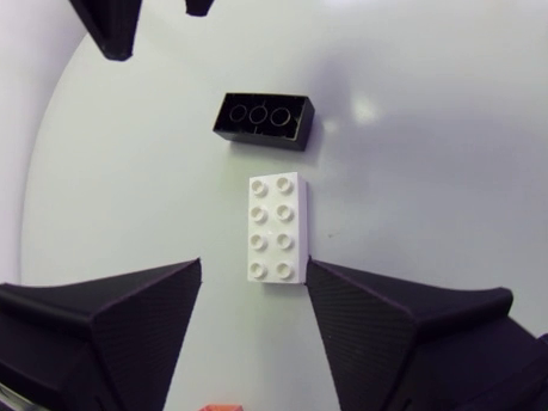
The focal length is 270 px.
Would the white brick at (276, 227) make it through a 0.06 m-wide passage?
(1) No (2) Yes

(2) Yes

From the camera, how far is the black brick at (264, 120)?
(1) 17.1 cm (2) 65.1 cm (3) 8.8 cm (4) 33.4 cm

(1) 17.1 cm

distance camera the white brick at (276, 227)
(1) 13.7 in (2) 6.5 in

(2) 6.5 in

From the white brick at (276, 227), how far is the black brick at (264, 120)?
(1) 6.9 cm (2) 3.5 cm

(1) 6.9 cm

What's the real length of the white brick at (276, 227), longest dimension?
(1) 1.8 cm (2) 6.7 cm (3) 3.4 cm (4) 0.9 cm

(2) 6.7 cm

